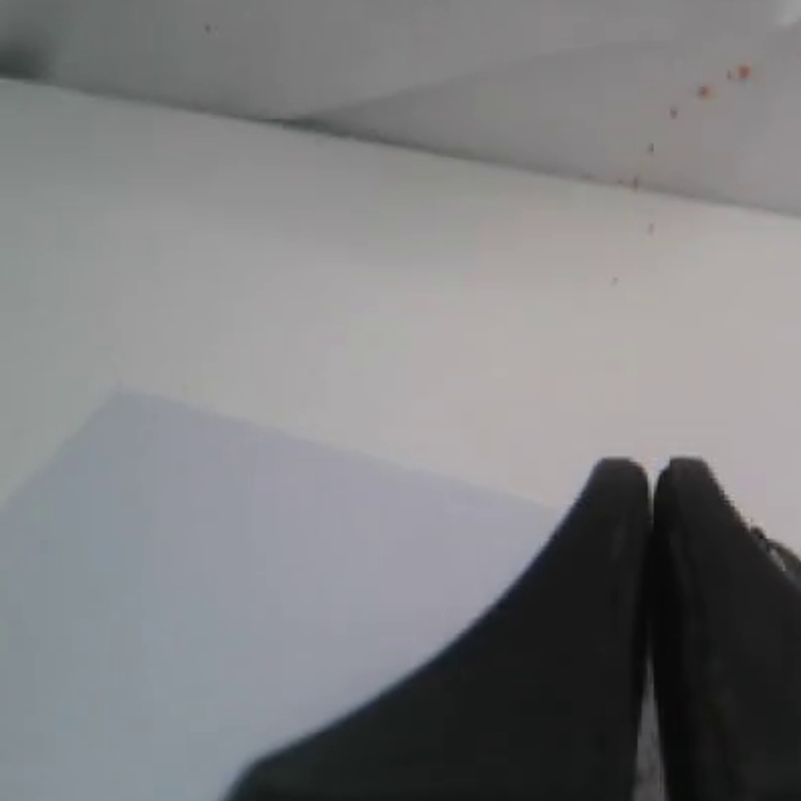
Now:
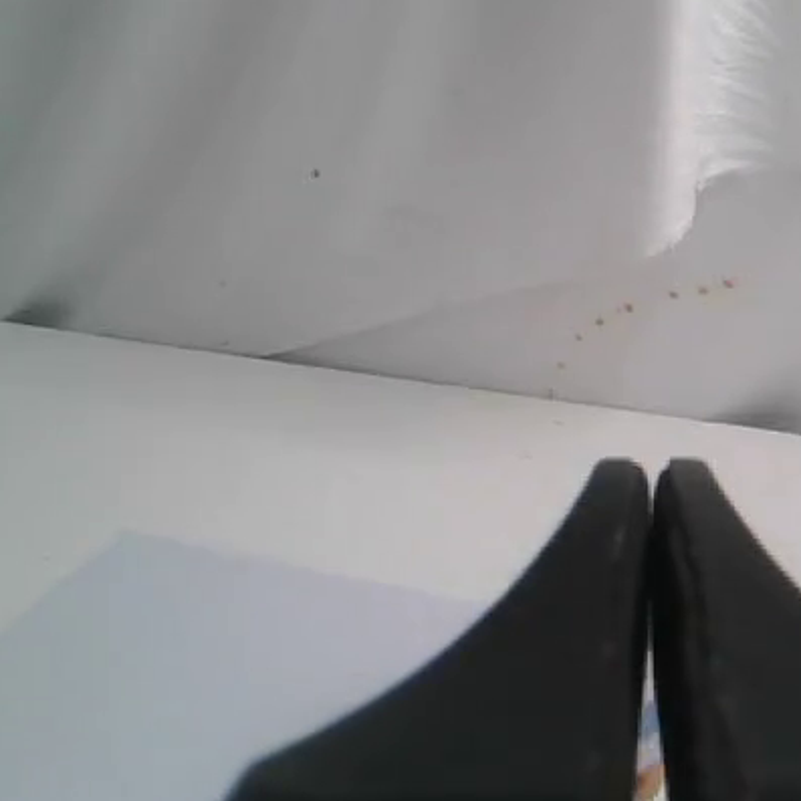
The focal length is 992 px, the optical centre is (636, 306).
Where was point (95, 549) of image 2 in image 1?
[80, 412]
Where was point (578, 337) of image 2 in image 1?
[672, 113]
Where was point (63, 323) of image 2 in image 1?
[37, 71]
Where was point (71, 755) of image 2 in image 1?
[53, 724]
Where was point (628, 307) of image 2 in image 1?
[744, 72]
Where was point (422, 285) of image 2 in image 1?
[461, 41]
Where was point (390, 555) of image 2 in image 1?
[441, 426]
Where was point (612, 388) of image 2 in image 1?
[717, 177]
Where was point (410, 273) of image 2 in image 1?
[443, 24]
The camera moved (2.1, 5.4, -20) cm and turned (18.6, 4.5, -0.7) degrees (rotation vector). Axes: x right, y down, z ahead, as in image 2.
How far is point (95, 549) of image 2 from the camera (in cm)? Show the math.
Match in image 1: (80, 412)
Lens distortion: small
Without the rotation = (80, 412) rotated by (-18.6, -4.5, 0.7) degrees = (-92, 769)
Shift in y = 769 - 549 = 220 px
Pixels from centre = 769 - 306 = 463 px
Depth = (focal length * move down - pixels from centre * move ahead) / shift = (992 * 5.4 - 463 * (-20)) / 220 = (5356.8 - (-9260)) / 220 = 14616.8 / 220 = 66.4 cm
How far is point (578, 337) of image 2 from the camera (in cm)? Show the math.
Match in image 1: (672, 113)
Lens distortion: small
Without the rotation = (672, 113) rotated by (-18.6, -4.5, 0.7) degrees = (594, 438)
Shift in y = 438 - 337 = 101 px
Pixels from centre = 438 - 306 = 132 px
Depth = (focal length * move down - pixels from centre * move ahead) / shift = (992 * 5.4 - 132 * (-20)) / 101 = (5356.8 - (-2640)) / 101 = 7996.8 / 101 = 79.2 cm
